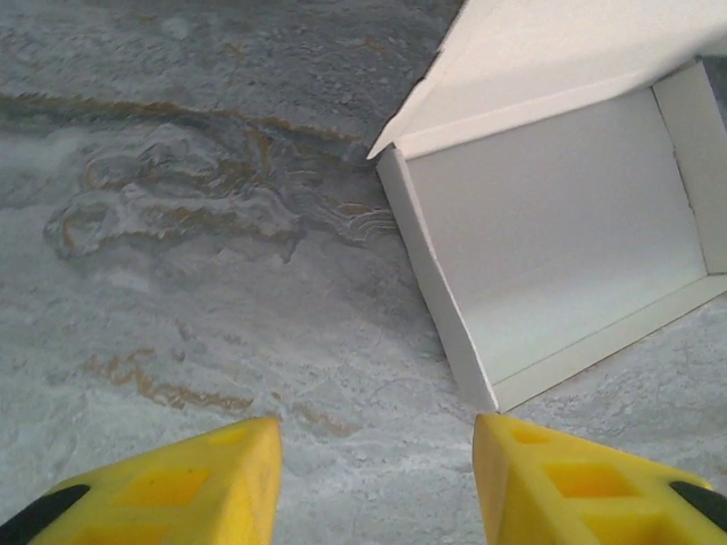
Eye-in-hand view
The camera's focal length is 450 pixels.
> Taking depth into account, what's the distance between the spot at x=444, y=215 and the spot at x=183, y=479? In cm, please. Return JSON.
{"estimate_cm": 19.0}
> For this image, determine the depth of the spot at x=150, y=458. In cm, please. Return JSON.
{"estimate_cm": 7.1}
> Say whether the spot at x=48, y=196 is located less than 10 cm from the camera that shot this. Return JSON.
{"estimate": false}
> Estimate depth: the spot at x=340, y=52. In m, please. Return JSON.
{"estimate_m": 0.222}
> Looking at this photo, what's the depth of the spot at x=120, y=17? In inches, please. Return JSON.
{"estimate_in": 7.6}
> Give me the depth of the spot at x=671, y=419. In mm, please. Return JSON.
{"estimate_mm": 277}
